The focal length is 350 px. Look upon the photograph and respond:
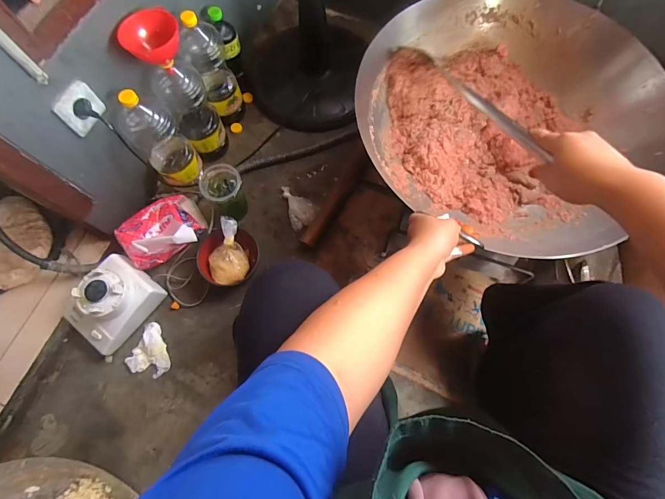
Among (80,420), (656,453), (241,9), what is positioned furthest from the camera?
(241,9)

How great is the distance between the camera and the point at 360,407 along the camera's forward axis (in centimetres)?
30.5

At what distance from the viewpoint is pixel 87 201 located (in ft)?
2.50

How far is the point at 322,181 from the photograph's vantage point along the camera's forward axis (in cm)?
94.8

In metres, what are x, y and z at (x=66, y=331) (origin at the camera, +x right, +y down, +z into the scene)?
(-0.626, 0.193, 0.836)

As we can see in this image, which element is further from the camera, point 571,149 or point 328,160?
point 328,160

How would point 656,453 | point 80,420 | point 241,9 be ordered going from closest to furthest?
point 656,453
point 80,420
point 241,9

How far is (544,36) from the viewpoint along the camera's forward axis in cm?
77.0

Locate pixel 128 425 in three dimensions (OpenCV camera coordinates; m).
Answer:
(-0.449, 0.388, 0.783)

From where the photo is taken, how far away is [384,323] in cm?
33.4

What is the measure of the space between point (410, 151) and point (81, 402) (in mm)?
908

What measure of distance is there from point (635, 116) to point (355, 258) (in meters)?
0.64

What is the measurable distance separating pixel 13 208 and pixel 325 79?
2.797ft

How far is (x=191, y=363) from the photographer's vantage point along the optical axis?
824mm

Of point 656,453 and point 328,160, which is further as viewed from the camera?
point 328,160

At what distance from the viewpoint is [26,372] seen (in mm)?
791

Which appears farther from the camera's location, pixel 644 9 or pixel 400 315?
pixel 644 9

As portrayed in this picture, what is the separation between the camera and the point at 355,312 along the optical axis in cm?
32.1

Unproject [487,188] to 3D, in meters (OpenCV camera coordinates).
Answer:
(0.323, -0.127, 0.731)

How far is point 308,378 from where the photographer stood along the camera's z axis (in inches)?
10.39

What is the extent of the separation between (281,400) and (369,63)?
0.66 meters

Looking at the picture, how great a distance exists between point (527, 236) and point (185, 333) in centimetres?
77.0

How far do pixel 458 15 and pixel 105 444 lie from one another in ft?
4.03
